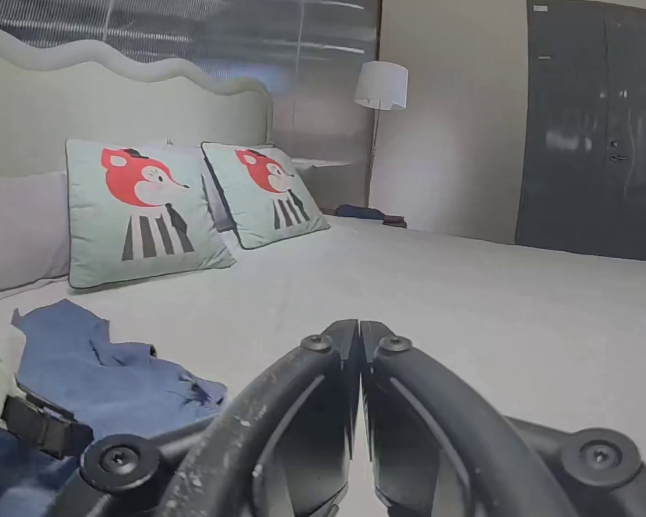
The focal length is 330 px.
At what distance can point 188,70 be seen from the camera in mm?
1142

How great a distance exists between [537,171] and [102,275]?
281.2 cm

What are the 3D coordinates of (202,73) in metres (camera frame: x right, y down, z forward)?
(-0.539, -0.750, 1.201)

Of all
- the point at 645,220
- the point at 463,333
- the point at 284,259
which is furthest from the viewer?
the point at 645,220

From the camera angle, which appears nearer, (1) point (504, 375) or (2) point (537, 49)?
(1) point (504, 375)

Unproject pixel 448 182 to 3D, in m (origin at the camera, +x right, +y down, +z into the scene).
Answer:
(1.070, -0.633, 2.644)

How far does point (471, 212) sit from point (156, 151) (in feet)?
8.17

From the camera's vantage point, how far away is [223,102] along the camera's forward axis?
4.337ft

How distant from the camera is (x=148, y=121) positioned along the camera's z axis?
3.421ft

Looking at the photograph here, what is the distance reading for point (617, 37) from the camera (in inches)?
58.70

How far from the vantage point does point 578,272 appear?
814 millimetres

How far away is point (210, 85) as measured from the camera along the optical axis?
1253 millimetres

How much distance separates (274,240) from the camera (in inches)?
41.69

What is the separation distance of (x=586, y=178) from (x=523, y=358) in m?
2.47

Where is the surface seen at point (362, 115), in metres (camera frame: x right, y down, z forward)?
(0.333, -1.228, 2.650)

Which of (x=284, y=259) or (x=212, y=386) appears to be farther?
(x=284, y=259)

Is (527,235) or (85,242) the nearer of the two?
(85,242)

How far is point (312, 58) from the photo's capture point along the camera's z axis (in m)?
1.91

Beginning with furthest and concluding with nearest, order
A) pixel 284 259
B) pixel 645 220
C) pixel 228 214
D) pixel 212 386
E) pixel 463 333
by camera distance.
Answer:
pixel 645 220, pixel 228 214, pixel 284 259, pixel 463 333, pixel 212 386

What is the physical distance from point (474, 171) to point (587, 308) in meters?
2.19

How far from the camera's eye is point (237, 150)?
1.09 metres

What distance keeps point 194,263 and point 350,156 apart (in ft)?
6.79

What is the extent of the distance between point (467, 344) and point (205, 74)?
1.38 meters
